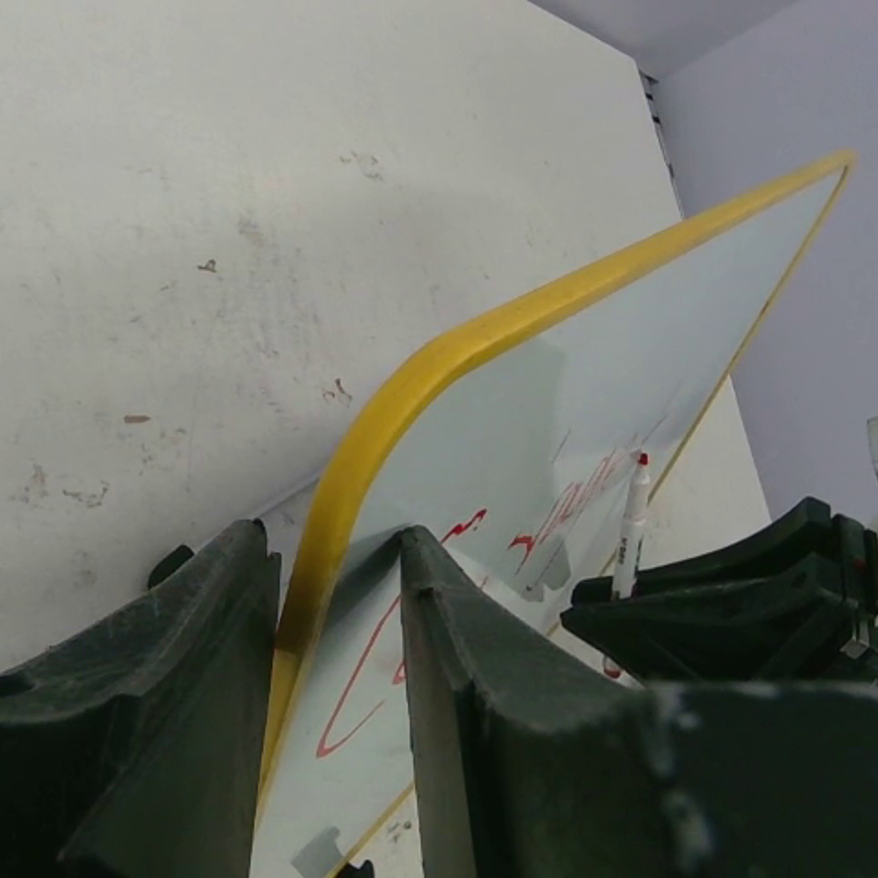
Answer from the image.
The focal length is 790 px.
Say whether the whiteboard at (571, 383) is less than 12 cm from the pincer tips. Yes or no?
yes

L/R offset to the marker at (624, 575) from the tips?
13.0 cm to the right

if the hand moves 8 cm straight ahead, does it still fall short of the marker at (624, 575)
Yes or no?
yes

